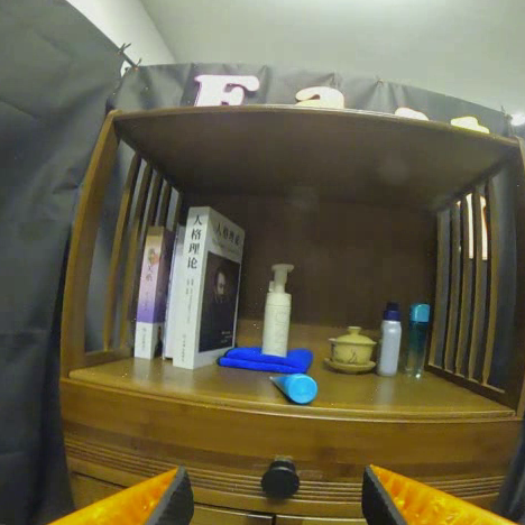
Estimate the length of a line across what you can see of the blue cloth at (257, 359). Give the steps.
True size ≈ 14.8 cm
Opposite edges: (220, 357), (312, 362)
Size in the image = √((312 - 220)² + (362 - 357)²) = 92 px
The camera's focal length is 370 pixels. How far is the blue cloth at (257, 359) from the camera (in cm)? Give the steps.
Distance = focal length · true size / size in the image = 370 · 14.8 / 92 = 59.5 cm
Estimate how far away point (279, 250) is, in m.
0.737
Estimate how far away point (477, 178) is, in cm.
48.9
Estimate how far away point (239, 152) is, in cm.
51.5
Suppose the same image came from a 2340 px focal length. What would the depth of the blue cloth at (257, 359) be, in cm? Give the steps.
Distance = focal length · true size / size in the image = 2340 · 14.8 / 92 = 376.4 cm
